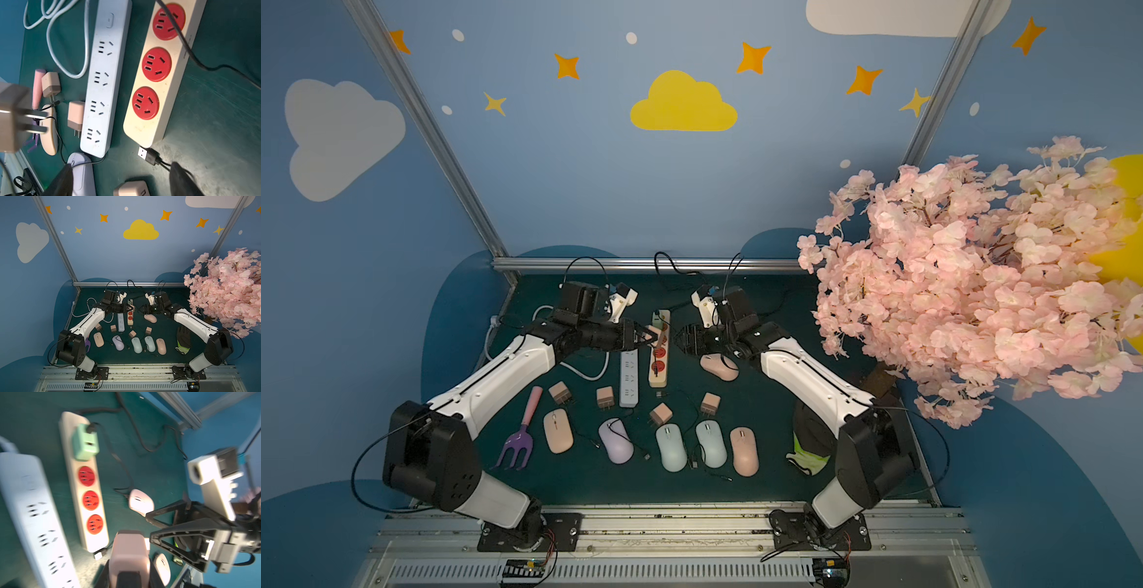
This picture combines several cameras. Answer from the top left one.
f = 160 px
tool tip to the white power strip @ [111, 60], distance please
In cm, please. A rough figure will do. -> The white power strip @ [111, 60] is 15 centimetres away.
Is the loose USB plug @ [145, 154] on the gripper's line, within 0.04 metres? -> nope
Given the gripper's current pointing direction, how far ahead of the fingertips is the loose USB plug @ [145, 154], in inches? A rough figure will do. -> About 4 inches.
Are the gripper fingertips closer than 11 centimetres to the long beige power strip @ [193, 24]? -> nope
